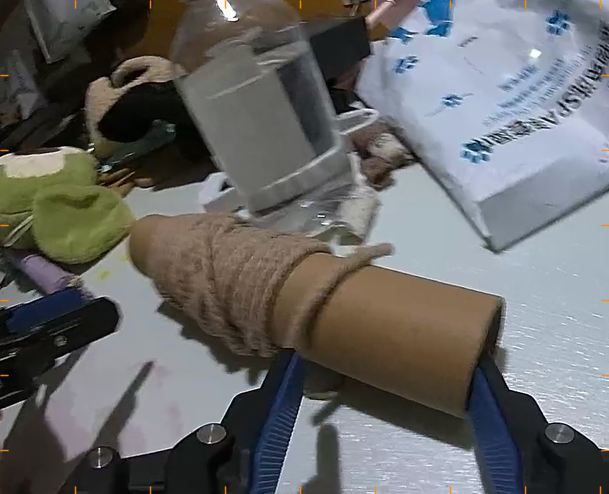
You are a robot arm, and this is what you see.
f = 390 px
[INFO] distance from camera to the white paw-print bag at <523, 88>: 22 centimetres
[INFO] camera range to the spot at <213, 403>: 17 centimetres
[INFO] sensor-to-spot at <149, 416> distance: 18 centimetres
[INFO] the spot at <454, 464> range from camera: 11 centimetres
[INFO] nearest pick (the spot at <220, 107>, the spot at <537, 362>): The spot at <537, 362>
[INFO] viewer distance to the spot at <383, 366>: 12 centimetres
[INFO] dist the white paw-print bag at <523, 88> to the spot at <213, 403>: 26 centimetres
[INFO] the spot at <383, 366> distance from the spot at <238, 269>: 7 centimetres
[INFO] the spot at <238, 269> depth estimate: 16 centimetres
